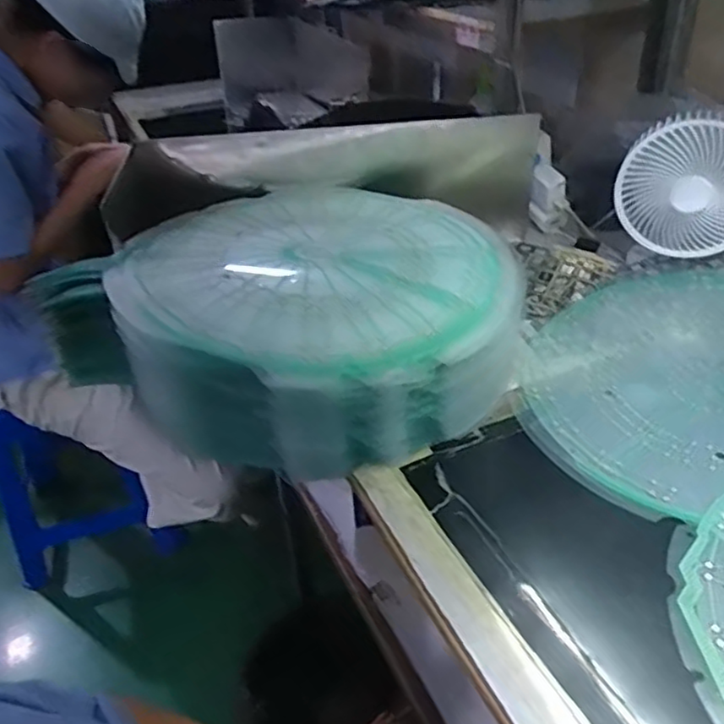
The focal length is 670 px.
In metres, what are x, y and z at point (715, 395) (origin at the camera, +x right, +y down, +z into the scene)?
(0.330, 0.031, 0.616)

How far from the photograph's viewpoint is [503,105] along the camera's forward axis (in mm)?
837

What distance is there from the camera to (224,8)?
1.610 meters

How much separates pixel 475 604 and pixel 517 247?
1.649ft

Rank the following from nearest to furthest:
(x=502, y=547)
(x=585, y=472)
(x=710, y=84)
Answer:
(x=502, y=547) < (x=585, y=472) < (x=710, y=84)

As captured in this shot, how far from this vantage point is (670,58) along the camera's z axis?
88.2 cm

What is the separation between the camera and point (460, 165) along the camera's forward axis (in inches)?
32.91

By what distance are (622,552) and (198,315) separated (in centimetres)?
36.5

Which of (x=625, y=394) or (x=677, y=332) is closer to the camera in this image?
(x=625, y=394)

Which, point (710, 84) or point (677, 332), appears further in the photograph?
point (710, 84)

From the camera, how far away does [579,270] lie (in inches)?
30.38

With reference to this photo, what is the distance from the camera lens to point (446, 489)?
1.758 feet

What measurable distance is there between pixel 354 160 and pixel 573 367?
1.148 ft

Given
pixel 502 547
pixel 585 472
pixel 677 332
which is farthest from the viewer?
pixel 677 332

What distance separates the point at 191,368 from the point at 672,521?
389mm

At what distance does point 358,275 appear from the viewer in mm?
593

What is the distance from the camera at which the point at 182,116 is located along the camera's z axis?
1.506m

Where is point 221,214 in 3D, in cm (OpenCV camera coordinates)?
(-15.4, -16.2, 73.7)

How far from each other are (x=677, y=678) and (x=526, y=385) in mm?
294

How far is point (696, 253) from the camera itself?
0.717 meters

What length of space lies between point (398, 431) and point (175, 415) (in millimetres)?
204

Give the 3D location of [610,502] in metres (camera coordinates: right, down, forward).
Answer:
(0.193, 0.109, 0.516)

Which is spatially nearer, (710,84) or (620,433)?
(620,433)
